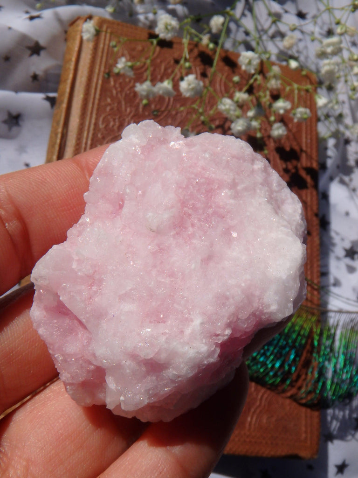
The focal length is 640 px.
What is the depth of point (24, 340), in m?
0.150
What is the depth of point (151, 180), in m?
0.134
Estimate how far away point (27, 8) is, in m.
0.202
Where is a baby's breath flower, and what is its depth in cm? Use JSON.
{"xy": [329, 47], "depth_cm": 19.1}
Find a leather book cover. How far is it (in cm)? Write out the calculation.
Pixel: (120, 107)
Edges: (123, 24), (317, 452)
Apparent size = sqrt((317 - 123)**2 + (452 - 24)**2) = 470 px
Actual size ~ 14.0 cm
Depth = focal length * actual size / apparent size = 640 * 14.0 / 470 = 19.1 cm
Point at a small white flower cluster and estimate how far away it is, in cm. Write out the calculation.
Pixel: (167, 89)
Edges: (135, 90), (203, 85)
Apparent size = sqrt((203 - 135)**2 + (90 - 85)**2) = 68 px
Actual size ~ 1.9 cm
Depth = focal length * actual size / apparent size = 640 * 1.9 / 68 = 17.9 cm
